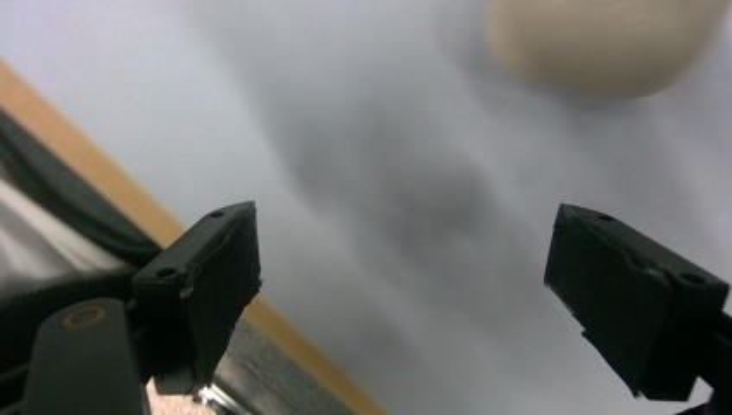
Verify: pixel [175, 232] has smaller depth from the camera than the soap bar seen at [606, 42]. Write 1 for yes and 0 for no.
0

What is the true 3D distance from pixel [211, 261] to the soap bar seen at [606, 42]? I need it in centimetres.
Approximately 9.1 centimetres

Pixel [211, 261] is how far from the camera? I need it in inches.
Approximately 2.5 inches

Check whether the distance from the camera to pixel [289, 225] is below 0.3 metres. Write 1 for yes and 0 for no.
1

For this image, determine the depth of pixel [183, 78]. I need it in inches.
Approximately 4.7 inches

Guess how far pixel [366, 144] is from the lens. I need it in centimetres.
Approximately 12.5 centimetres

